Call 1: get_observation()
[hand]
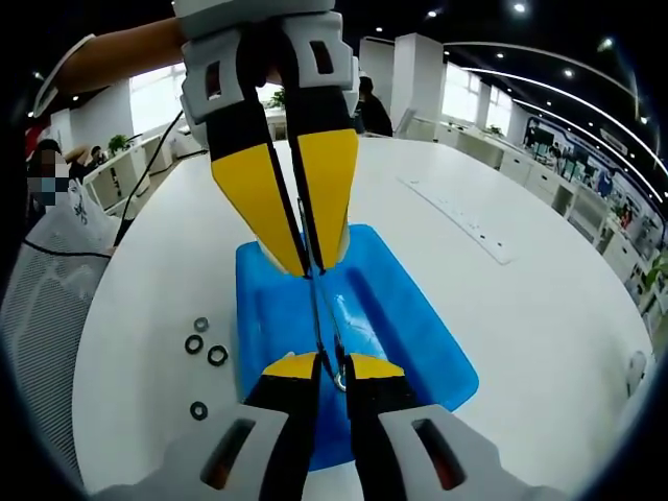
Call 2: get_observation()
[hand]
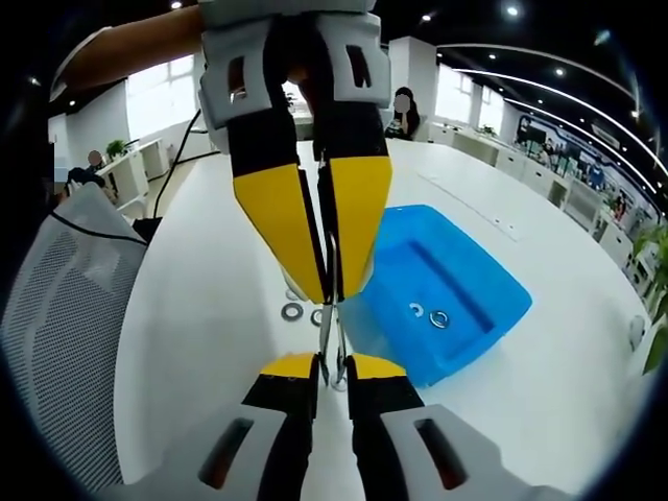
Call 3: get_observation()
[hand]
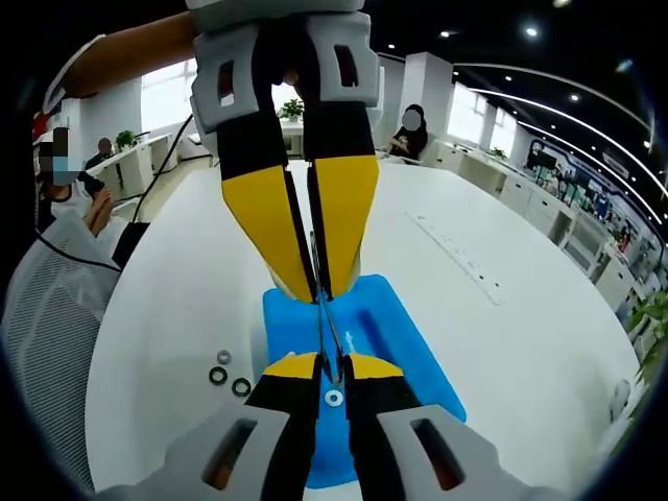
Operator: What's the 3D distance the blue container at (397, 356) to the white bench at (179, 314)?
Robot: around 24.7 centimetres
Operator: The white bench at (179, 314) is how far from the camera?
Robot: around 20.8 centimetres
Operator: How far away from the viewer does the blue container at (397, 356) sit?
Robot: around 19.1 centimetres
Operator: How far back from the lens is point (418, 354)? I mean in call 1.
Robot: around 14.0 centimetres
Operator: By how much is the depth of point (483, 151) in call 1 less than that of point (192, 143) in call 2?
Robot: 99.5 centimetres
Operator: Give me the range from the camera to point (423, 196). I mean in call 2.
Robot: around 39.2 centimetres
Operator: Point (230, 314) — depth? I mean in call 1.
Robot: around 18.1 centimetres
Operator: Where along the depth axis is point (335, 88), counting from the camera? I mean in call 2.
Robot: around 6.2 centimetres
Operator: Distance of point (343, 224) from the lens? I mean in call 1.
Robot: around 7.2 centimetres
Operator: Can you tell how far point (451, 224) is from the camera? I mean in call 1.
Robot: around 31.7 centimetres
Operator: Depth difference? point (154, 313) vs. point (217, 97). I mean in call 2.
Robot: around 11.0 centimetres
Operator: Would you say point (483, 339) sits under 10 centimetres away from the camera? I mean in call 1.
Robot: no
